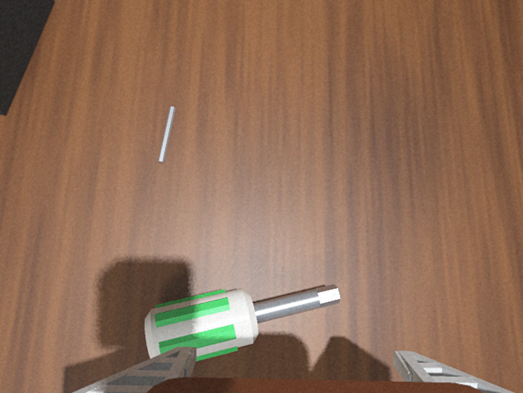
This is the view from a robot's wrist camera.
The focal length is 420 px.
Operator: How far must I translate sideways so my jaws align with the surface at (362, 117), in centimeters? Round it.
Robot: That's 4 cm to the right.
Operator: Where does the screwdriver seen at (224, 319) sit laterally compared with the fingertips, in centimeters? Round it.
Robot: About 3 cm to the left.
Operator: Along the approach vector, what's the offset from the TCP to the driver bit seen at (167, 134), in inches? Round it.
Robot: 3 in more.
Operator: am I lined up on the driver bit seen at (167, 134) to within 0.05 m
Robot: no
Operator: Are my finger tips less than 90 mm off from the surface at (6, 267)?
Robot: no
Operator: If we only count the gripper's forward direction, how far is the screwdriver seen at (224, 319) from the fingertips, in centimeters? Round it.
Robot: 3 cm along the approach axis.
